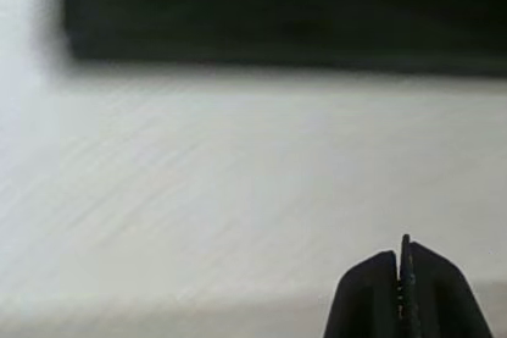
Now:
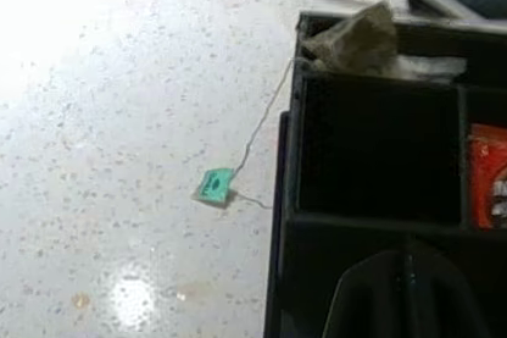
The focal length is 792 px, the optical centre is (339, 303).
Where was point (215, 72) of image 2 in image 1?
out of view
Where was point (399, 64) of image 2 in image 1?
out of view
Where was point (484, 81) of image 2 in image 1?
out of view
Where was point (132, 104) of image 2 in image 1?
out of view
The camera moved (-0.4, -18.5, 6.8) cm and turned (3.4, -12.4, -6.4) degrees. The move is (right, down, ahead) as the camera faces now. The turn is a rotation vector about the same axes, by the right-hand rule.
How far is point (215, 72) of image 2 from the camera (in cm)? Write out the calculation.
Match in image 1: out of view, so can't triangulate
Depth ~ 50.4 cm
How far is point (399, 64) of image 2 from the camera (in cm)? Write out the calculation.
Match in image 1: out of view, so can't triangulate
Depth ~ 40.1 cm
